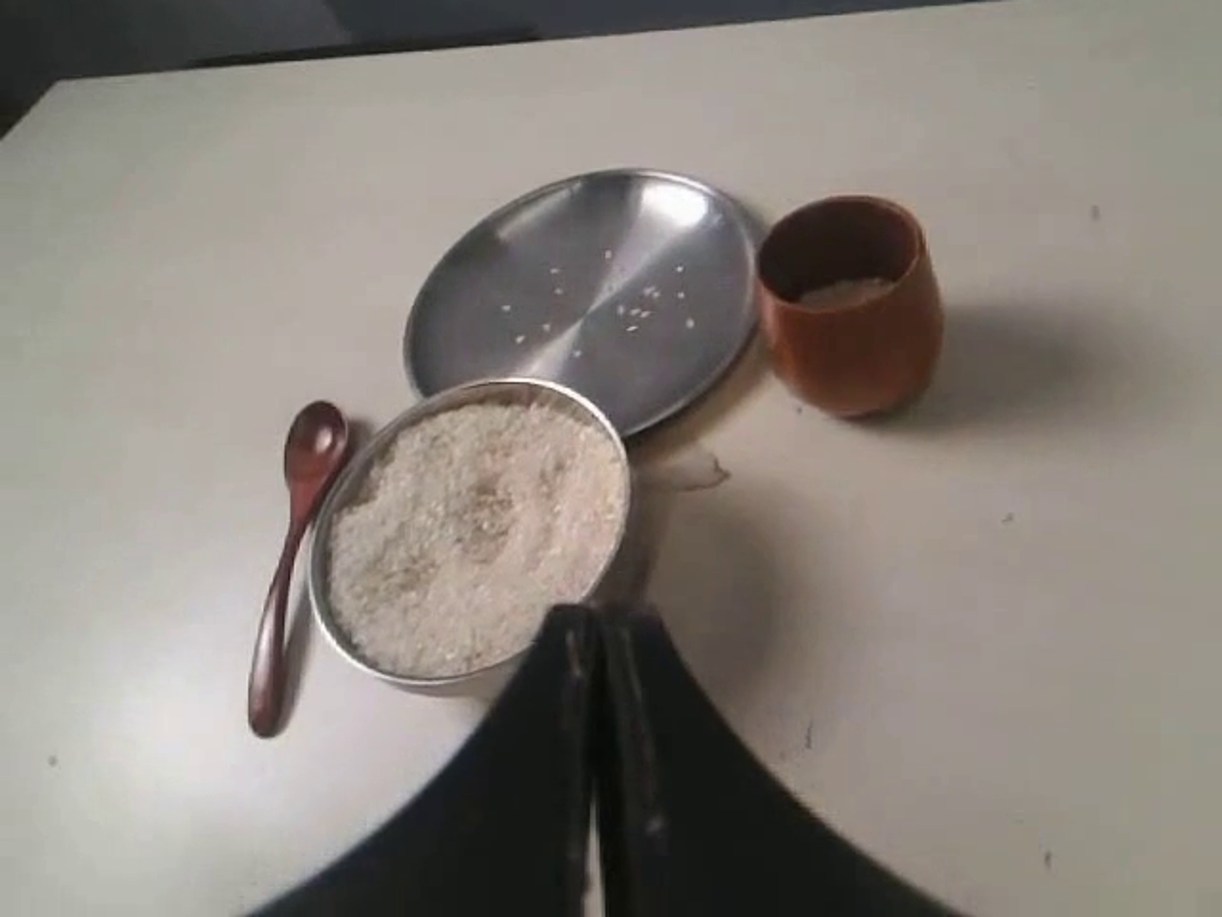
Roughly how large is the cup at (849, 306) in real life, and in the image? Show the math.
True size: about 9.0 cm
Edges: (823, 202), (875, 411)
Apparent size = sqrt((875 - 823)^2 + (411 - 202)^2) = 215 px
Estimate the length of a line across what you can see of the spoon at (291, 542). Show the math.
True size: about 16.7 cm
Edges: (248, 719), (327, 402)
Apparent size = sqrt((327 - 248)^2 + (719 - 402)^2) = 327 px
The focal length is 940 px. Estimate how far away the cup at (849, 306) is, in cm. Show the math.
Depth = focal length * true size / apparent size = 940 * 9.0 / 215 = 39.3 cm
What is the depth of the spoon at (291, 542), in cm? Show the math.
Depth = focal length * true size / apparent size = 940 * 16.7 / 327 = 48.0 cm
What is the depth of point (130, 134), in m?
0.843
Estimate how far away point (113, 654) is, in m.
0.478
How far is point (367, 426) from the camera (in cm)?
51.7
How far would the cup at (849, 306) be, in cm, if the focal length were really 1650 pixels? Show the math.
Depth = focal length * true size / apparent size = 1650 * 9.0 / 215 = 69.1 cm
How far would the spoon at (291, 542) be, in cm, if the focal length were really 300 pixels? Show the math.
Depth = focal length * true size / apparent size = 300 * 16.7 / 327 = 15.3 cm
